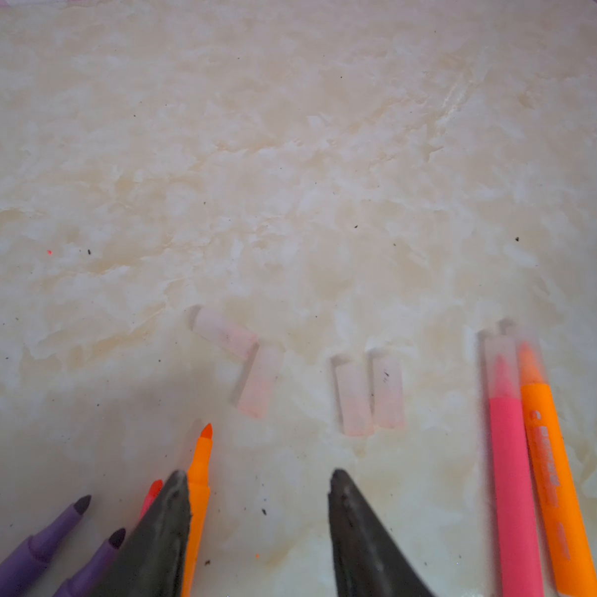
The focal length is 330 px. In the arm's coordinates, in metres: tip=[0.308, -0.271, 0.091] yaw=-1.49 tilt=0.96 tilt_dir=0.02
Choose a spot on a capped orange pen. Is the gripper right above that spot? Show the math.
Capped orange pen: at (550, 465)
Going straight down, the gripper lands at: (237, 491)
Error right in the image ≈ 0.163 m
Error up in the image ≈ 0.010 m
Image right, in the arm's axes = (cos(yaw), sin(yaw)) = (cos(-1.49), sin(-1.49)) = (0.081, -0.997)
Image up, in the arm's axes = (-sin(yaw), cos(yaw)) = (0.997, 0.081)
Move = error right * image right + error up * image up = 0.163 * (0.081, -0.997) + 0.010 * (0.997, 0.081) = (0.023, -0.162) m
Goal = tip + move = (0.308, -0.271) + (0.023, -0.162) = (0.331, -0.433) m
Distance to move = sqrt(0.023^2 + (-0.162)^2) = 0.164 m
Lined up (within 0.02 m)? 0.164 >= 0.02, so no
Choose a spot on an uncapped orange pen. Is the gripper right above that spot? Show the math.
Uncapped orange pen: at (203, 465)
Going straight down, the gripper lands at: (237, 491)
Error right in the image ≈ -0.017 m
Error up in the image ≈ 0.010 m
Image right, in the arm's axes = (cos(yaw), sin(yaw)) = (cos(-1.49), sin(-1.49)) = (0.081, -0.997)
Image up, in the arm's axes = (-sin(yaw), cos(yaw)) = (0.997, 0.081)
Move = error right * image right + error up * image up = -0.017 * (0.081, -0.997) + 0.010 * (0.997, 0.081) = (0.009, 0.018) m
Goal = tip + move = (0.308, -0.271) + (0.009, 0.018) = (0.317, -0.253) m
Distance to move = sqrt(0.009^2 + 0.018^2) = 0.02012 m
Lined up (within 0.02 m)? 0.02012 >= 0.02, so no
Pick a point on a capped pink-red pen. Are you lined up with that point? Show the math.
Capped pink-red pen: at (510, 465)
Going straight down, the gripper lands at: (237, 491)
Error right in the image ≈ 0.143 m
Error up in the image ≈ 0.010 m
Image right, in the arm's axes = (cos(yaw), sin(yaw)) = (cos(-1.49), sin(-1.49)) = (0.081, -0.997)
Image up, in the arm's axes = (-sin(yaw), cos(yaw)) = (0.997, 0.081)
Move = error right * image right + error up * image up = 0.143 * (0.081, -0.997) + 0.010 * (0.997, 0.081) = (0.022, -0.142) m
Goal = tip + move = (0.308, -0.271) + (0.022, -0.142) = (0.330, -0.413) m
Distance to move = sqrt(0.022^2 + (-0.142)^2) = 0.144 m
Lined up (within 0.02 m)? 0.144 >= 0.02, so no
